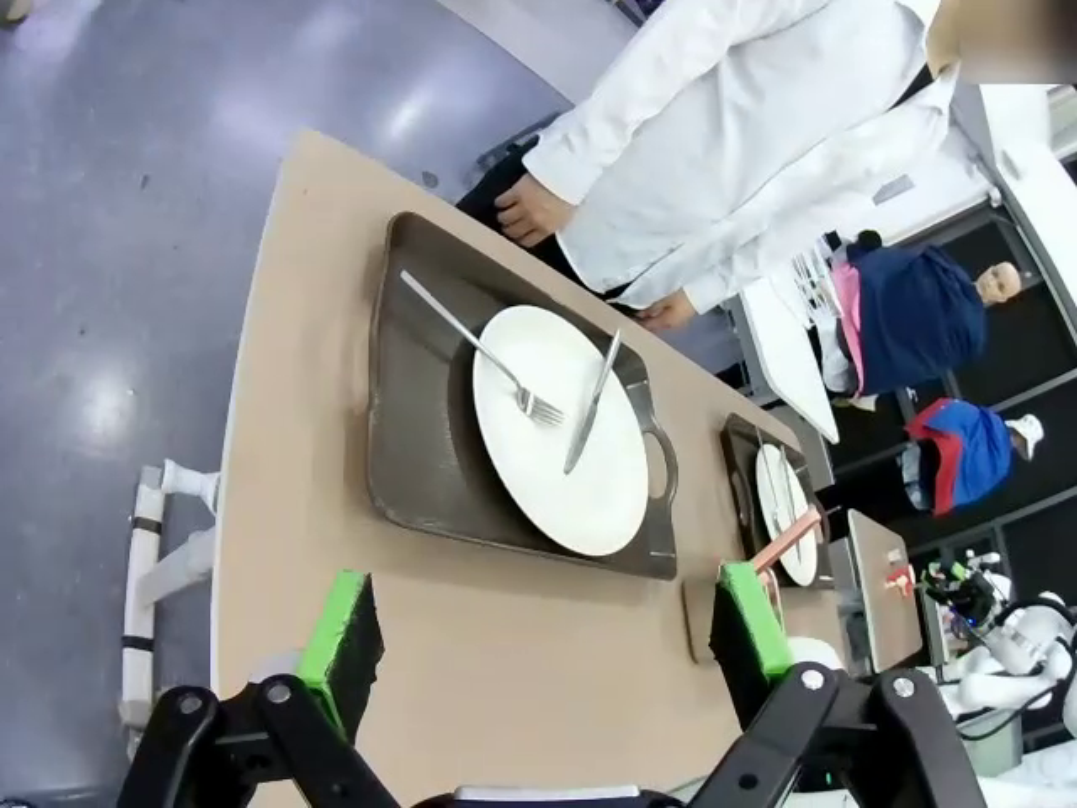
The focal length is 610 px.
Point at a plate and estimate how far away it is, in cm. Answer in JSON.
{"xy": [589, 509], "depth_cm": 57.4}
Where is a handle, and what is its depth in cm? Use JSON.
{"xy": [406, 276], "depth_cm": 48.0}
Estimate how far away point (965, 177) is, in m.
3.746
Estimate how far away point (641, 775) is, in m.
0.509
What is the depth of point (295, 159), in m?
0.468
